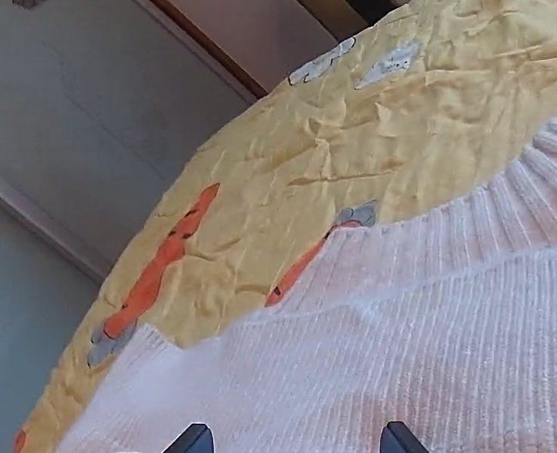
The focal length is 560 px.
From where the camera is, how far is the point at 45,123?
109.2 cm

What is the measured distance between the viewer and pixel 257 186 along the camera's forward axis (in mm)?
498

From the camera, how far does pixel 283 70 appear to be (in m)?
1.571

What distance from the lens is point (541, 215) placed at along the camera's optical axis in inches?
7.29

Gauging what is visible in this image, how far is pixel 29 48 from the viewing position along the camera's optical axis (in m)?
1.137

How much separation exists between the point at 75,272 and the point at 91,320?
1.510ft

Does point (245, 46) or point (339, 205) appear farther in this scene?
point (245, 46)

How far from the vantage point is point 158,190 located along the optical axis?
123.5cm

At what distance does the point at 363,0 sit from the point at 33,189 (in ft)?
2.284

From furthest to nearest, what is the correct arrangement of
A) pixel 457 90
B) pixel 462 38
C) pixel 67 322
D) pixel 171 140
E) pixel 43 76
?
pixel 171 140
pixel 43 76
pixel 67 322
pixel 462 38
pixel 457 90

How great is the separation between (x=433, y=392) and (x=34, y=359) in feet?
3.013

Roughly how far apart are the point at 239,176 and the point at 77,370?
0.834 ft

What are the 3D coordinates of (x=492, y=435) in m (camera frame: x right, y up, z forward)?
(0.050, -0.048, 0.118)

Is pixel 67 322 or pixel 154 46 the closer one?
pixel 67 322

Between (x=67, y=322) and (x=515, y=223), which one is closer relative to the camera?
(x=515, y=223)

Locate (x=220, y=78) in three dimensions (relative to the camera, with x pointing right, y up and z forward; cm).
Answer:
(-16.6, 42.5, 156.0)

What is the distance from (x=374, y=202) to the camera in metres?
0.321

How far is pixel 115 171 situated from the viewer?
3.846 feet

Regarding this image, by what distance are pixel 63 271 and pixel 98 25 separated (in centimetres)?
66.9

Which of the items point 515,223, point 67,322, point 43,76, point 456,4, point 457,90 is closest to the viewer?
point 515,223

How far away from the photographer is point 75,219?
1056 millimetres

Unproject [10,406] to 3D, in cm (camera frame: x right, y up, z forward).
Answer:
(-46.2, -29.1, 84.2)

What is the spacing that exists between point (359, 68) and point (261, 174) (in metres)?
0.143
